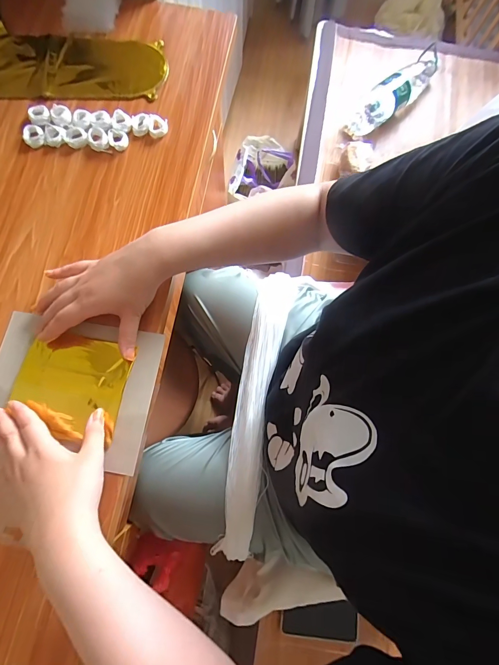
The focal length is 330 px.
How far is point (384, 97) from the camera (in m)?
0.882
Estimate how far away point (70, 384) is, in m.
0.386
